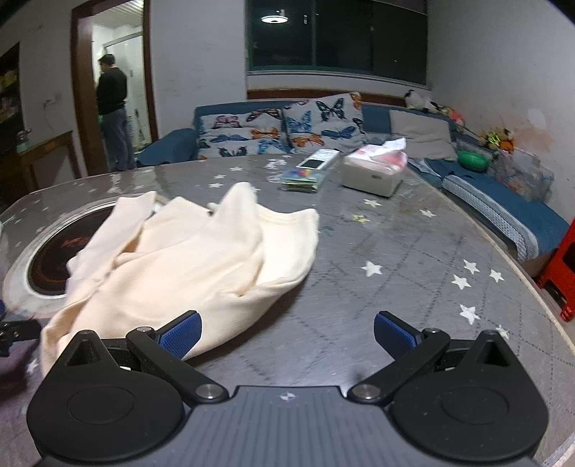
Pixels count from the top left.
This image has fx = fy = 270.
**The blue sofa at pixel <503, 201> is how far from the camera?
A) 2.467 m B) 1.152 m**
B

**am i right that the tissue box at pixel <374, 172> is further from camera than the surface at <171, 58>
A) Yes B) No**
B

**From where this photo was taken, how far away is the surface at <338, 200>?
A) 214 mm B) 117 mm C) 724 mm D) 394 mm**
D

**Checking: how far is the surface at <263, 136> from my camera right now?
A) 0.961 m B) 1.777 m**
B

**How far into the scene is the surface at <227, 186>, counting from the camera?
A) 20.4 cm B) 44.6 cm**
B

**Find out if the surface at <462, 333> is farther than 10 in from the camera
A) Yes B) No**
B

